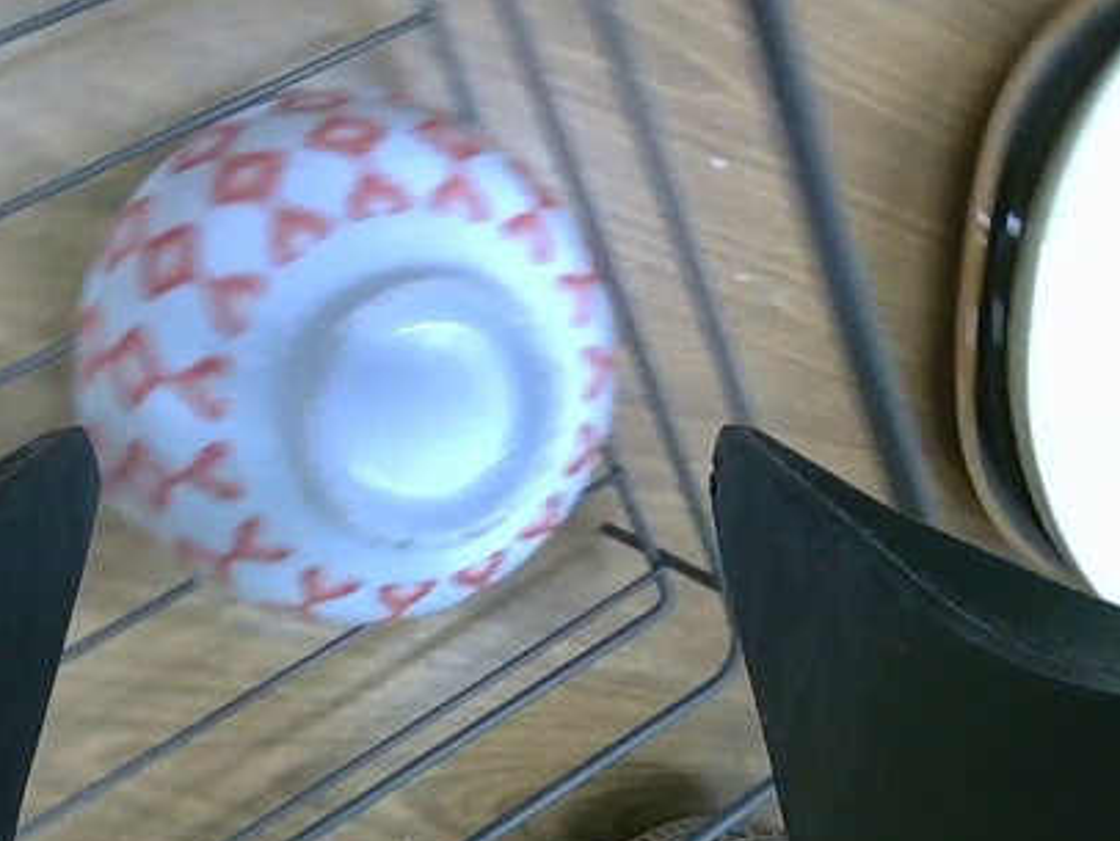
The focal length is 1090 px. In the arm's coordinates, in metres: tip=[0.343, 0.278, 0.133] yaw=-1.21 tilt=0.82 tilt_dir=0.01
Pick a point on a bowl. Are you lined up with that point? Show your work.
Bowl: pixel (346, 332)
Spot straight below the gripper: (344, 413)
Gap right in the picture ≈ 0.001 m
Gap up in the picture ≈ 0.012 m
Picture right, in the arm's axes = (cos(yaw), sin(yaw)) = (cos(-1.21), sin(-1.21)) = (0.353, -0.936)
Picture up, in the arm's axes = (-sin(yaw), cos(yaw)) = (0.936, 0.353)
Move = gap right · picture right + gap up · picture up = 0.001 · (0.353, -0.936) + 0.012 · (0.936, 0.353) = (0.012, 0.003) m
New position = tip + move = (0.343, 0.278) + (0.012, 0.003) = (0.355, 0.281) m
Distance to move = √(0.012² + 0.003²) = 0.012 m
Lined up (within 0.02 m)? 0.012 < 0.02, so yes
